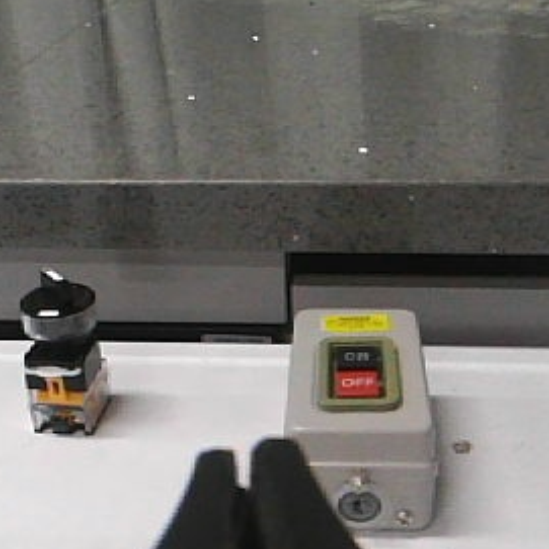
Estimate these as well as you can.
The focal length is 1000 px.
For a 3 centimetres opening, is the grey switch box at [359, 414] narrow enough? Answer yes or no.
no

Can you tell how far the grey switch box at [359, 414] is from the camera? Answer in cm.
around 38.8 centimetres

